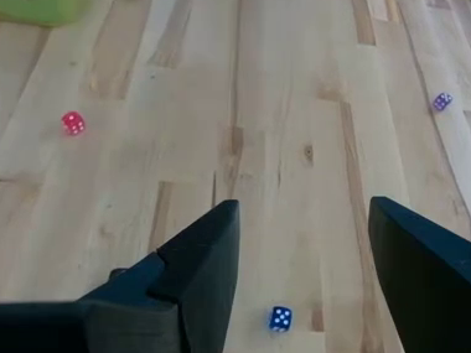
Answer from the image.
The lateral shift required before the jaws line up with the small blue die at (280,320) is 0.006 metres left.
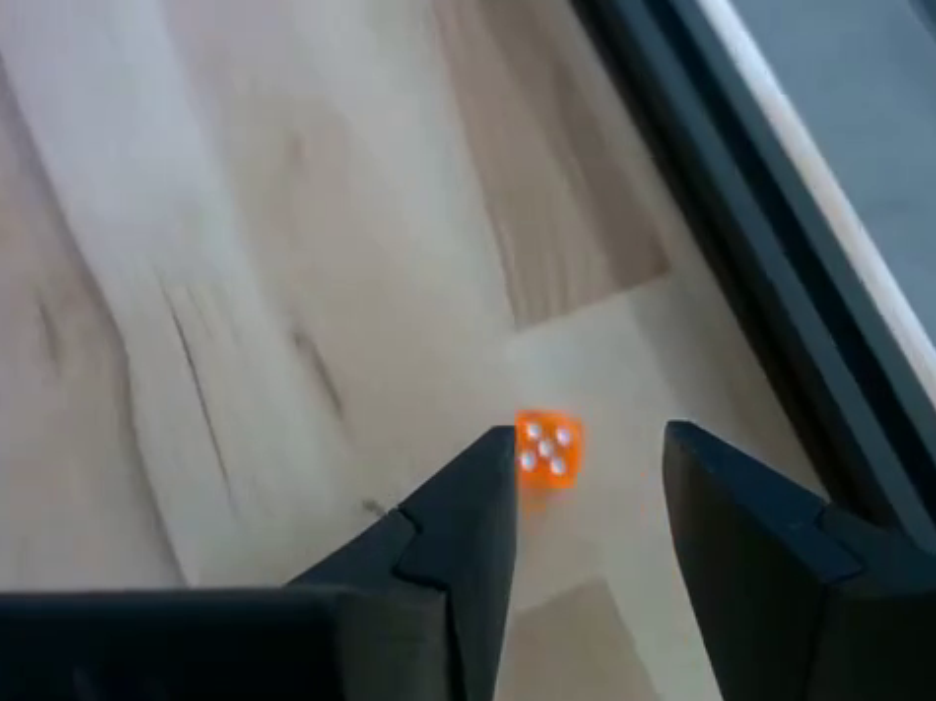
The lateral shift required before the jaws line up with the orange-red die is 0.009 metres left.
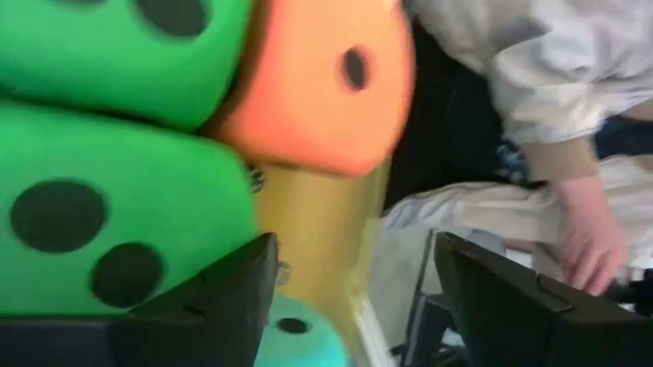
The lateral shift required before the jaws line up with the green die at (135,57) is 0.053 metres left.
